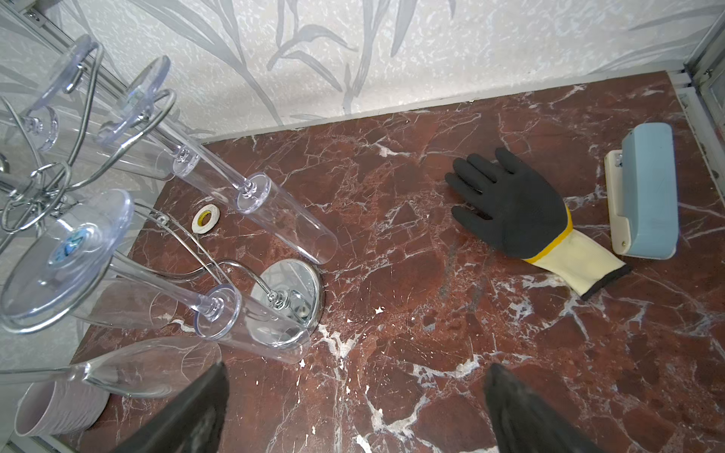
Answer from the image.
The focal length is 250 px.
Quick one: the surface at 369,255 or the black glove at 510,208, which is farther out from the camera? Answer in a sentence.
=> As for the black glove at 510,208 and the surface at 369,255, the farther away is the surface at 369,255.
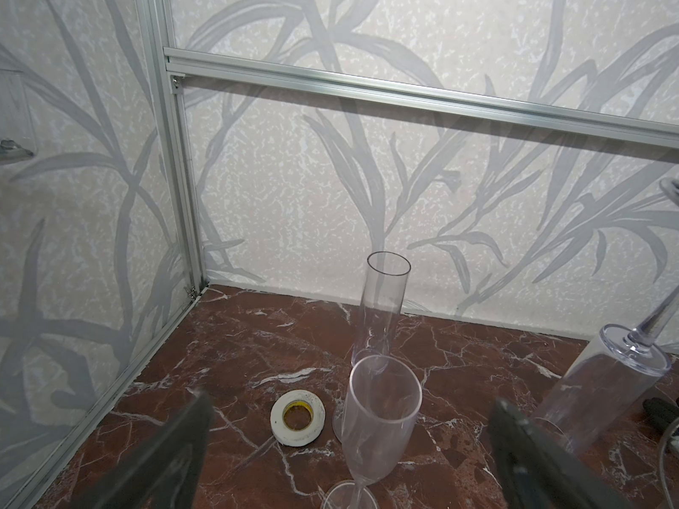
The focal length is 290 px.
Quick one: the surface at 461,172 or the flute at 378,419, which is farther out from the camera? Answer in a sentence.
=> As for the flute at 378,419 and the surface at 461,172, the farther away is the surface at 461,172.
